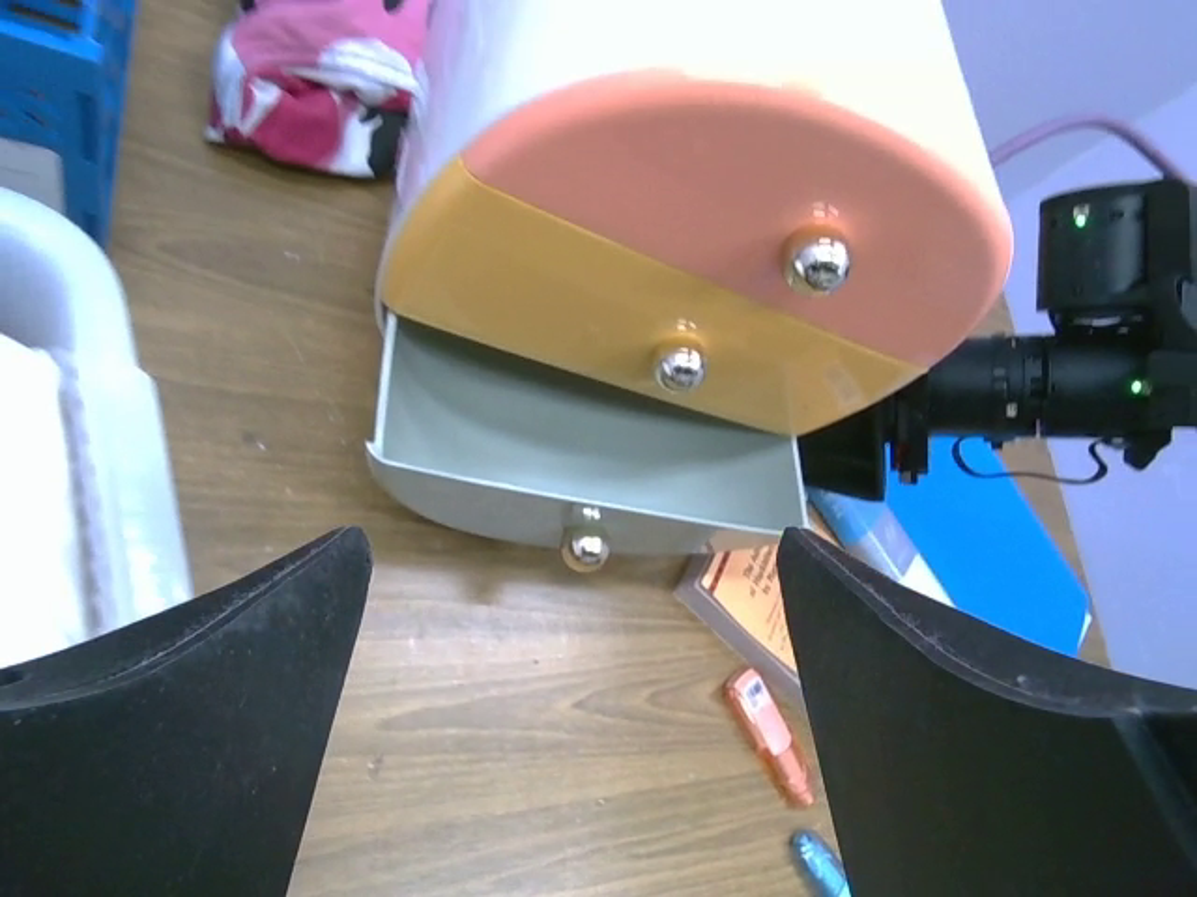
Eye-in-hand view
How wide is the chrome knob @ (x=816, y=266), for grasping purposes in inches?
Just about 0.8 in.

